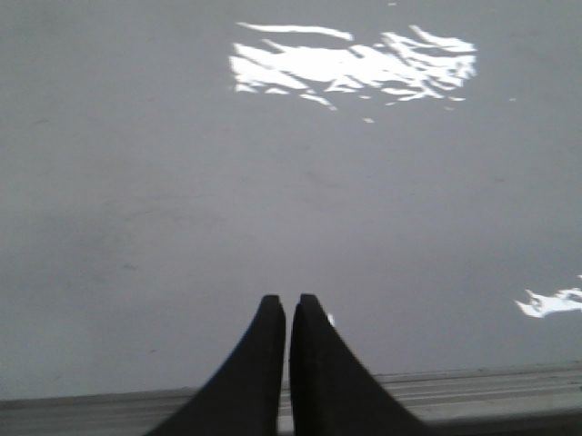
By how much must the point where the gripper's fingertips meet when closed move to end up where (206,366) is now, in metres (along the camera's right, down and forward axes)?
(-0.033, 0.034, 0.064)

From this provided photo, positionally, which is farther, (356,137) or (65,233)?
(356,137)

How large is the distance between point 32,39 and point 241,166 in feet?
0.34

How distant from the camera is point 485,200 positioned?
0.21m

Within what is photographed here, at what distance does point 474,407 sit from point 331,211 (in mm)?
101

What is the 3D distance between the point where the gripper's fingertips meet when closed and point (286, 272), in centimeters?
7.5

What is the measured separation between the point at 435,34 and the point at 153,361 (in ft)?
0.65

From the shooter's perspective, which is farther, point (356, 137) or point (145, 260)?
point (356, 137)

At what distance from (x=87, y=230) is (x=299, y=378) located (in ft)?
0.41

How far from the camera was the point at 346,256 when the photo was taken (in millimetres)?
196

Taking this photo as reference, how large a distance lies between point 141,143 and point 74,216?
0.132 feet

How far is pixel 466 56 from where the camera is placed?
0.22 meters

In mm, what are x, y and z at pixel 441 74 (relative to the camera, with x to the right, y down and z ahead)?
(73, -61, 219)

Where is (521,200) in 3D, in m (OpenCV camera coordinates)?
(0.108, 0.000, 0.212)

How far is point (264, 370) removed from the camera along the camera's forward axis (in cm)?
7.8

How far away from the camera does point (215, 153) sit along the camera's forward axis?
0.644 ft

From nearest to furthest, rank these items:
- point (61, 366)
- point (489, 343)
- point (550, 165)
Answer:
point (61, 366), point (489, 343), point (550, 165)

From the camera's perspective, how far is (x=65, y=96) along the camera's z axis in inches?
7.55

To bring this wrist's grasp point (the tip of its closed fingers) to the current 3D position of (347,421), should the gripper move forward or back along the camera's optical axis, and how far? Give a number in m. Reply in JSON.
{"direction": "back", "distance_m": 0.052}

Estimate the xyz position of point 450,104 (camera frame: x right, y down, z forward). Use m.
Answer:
(0.076, -0.046, 0.217)

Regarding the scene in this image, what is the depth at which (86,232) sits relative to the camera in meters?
0.18

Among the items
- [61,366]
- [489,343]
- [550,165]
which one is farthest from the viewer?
[550,165]

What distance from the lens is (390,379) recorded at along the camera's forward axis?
0.620 feet

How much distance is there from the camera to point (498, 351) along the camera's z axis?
0.20 m

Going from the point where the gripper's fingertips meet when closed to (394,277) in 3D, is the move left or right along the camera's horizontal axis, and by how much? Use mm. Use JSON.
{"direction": "right", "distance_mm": 45}

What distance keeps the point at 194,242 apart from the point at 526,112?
170mm

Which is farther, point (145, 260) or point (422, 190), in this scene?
point (422, 190)
